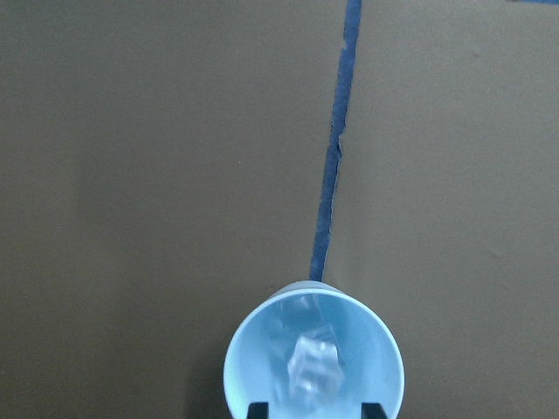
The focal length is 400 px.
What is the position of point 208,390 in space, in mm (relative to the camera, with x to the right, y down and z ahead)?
(-46, 117, 258)

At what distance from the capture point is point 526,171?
9.86 inches

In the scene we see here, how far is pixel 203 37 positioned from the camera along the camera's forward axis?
0.851 feet

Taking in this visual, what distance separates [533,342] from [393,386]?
0.130 metres

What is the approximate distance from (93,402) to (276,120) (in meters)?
0.218

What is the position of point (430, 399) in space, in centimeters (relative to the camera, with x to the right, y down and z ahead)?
(9.3, 12.0, 25.2)

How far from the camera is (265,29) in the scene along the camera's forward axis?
0.846 feet

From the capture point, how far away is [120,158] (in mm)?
261

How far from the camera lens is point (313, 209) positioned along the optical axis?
25.6 cm

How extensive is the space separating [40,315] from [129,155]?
12.0cm

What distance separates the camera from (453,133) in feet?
0.828

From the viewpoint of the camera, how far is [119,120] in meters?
0.262

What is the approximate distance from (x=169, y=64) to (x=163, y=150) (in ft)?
0.184

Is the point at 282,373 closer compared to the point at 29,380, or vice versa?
the point at 282,373

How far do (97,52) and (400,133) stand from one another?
0.663 feet

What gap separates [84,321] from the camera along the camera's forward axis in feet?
0.859

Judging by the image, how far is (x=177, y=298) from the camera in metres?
0.259

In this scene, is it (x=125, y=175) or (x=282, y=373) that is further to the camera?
(x=125, y=175)

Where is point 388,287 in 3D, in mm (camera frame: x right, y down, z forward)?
(68, 50, 254)

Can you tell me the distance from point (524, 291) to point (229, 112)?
21.6 cm
